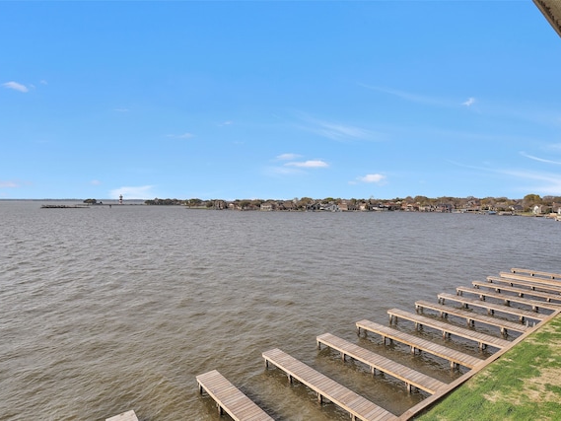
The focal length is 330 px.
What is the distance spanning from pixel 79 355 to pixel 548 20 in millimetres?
25890

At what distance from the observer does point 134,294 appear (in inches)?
1250

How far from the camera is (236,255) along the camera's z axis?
171 ft

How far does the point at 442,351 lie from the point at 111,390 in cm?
1793

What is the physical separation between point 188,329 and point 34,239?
214 feet

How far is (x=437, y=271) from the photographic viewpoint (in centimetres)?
4145

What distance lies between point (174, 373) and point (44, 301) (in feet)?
62.5

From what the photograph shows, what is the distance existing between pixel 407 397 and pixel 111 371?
53.0 feet

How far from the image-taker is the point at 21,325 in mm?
24175

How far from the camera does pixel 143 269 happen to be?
4183 centimetres

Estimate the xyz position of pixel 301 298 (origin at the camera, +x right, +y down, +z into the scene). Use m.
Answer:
(1.91, 8.18, 30.55)

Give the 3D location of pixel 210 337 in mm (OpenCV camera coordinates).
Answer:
(-4927, 8896, 22660)

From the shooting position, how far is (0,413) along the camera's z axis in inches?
606

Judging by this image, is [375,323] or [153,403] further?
[375,323]

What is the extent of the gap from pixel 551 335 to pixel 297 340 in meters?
14.0

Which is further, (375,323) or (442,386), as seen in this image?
(375,323)

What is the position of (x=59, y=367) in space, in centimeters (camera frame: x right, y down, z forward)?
(-1322, 936, 1900)

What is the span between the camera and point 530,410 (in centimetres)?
1173

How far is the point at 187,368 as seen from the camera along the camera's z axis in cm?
1887

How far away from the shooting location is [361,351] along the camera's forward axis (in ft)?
60.5

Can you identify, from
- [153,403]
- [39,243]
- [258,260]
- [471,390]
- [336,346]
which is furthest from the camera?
[39,243]

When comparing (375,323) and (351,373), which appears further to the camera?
(375,323)

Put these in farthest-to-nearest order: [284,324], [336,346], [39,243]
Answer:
[39,243] > [284,324] > [336,346]
